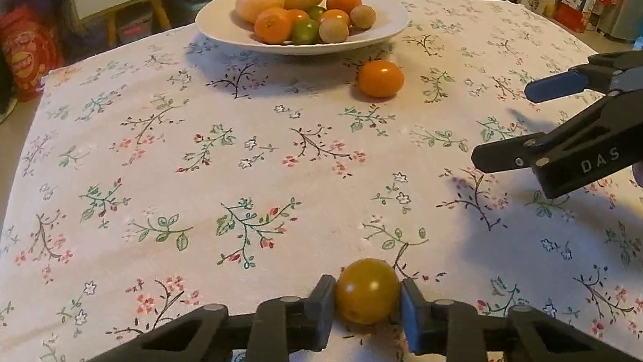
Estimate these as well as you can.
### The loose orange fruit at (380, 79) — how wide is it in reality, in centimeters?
4.0 cm

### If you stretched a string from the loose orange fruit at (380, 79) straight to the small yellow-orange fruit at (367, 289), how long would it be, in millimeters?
189 mm

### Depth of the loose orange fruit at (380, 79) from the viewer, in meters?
0.271 m

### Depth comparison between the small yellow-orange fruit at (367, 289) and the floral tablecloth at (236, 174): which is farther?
The floral tablecloth

